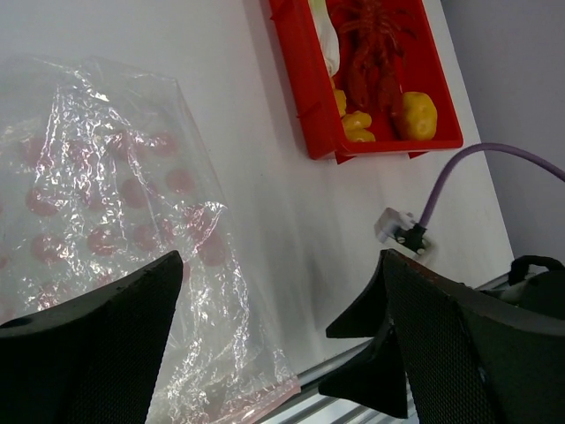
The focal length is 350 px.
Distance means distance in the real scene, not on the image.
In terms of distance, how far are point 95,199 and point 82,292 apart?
0.08m

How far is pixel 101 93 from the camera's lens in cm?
32.2

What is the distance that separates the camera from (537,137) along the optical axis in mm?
755

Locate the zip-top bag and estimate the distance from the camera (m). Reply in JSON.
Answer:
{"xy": [106, 177], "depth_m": 0.309}

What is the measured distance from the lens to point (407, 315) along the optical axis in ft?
0.39

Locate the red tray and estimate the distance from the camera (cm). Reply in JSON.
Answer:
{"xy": [309, 97], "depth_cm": 43.9}

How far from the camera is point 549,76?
0.73 meters

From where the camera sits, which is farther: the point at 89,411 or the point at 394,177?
the point at 394,177

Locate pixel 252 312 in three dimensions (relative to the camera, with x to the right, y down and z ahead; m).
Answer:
(-0.033, 0.111, 0.366)

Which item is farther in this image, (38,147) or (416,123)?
(416,123)

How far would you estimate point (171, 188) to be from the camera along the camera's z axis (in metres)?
0.34

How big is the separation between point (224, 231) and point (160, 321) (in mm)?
247

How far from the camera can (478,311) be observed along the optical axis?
3.17 inches

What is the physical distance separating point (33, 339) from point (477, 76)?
3.287 ft

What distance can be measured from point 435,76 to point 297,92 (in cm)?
28.1

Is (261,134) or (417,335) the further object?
(261,134)

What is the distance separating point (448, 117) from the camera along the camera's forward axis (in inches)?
22.45

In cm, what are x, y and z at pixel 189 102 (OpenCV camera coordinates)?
(-10.2, -11.4, 37.4)

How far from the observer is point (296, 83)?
1.505 feet
